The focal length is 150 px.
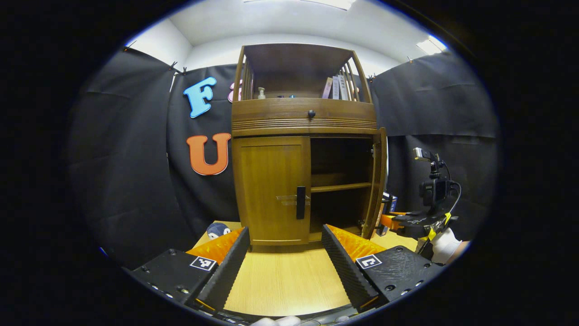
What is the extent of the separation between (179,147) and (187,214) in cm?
55.4

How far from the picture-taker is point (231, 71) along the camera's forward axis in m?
0.778

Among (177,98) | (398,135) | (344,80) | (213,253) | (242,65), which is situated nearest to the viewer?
(213,253)

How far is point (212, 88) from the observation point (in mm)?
773

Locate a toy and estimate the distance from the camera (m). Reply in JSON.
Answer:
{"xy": [218, 230], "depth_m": 0.448}

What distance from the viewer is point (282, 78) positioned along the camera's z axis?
738 mm

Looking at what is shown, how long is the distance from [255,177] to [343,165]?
1.804ft

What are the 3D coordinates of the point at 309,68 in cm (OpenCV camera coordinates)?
(12.4, -63.4, 65.0)

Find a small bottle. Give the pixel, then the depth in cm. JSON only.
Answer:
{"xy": [261, 93], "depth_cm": 71.1}

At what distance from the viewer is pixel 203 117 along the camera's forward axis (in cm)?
79.3

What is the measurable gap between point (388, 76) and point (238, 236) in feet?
4.798

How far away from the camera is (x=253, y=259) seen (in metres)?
0.493

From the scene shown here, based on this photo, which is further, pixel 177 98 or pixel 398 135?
pixel 398 135

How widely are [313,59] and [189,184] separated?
45.32 inches

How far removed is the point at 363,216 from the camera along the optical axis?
1.799 ft

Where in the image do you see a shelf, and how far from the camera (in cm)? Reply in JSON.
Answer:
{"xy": [341, 186], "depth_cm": 51.3}

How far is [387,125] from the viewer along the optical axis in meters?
0.970

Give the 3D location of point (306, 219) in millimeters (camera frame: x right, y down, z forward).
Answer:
(70, 233, 514)

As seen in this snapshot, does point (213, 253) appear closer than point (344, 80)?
Yes

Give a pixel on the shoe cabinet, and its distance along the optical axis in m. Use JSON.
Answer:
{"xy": [304, 122], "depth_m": 0.457}

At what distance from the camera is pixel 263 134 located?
0.456 metres
